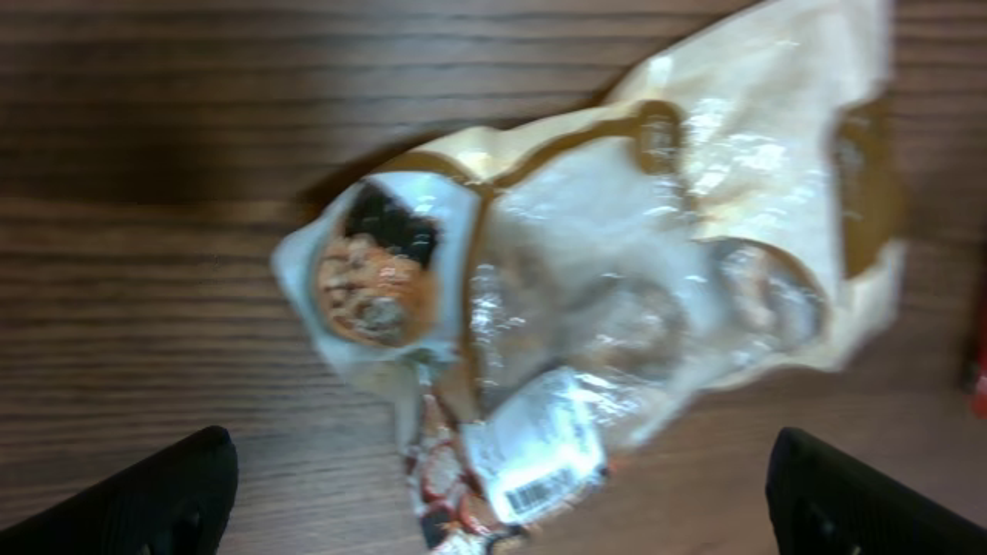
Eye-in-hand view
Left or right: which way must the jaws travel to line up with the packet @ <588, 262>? Right
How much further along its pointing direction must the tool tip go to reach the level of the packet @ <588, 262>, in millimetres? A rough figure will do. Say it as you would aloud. Sixty-seven millimetres
